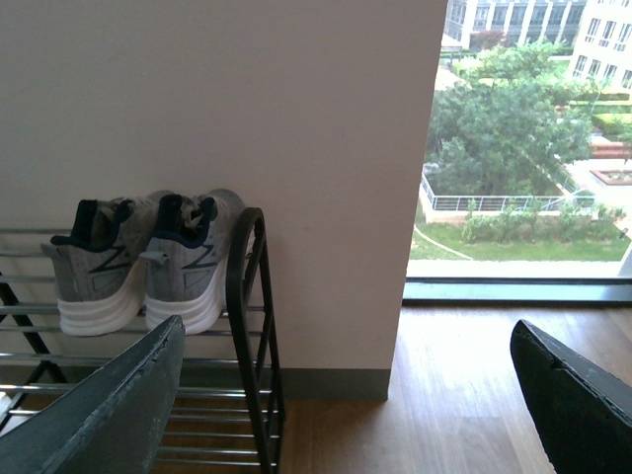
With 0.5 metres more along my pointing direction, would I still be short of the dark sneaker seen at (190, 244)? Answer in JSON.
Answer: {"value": false}
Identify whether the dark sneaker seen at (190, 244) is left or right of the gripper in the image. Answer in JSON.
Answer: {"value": "left"}
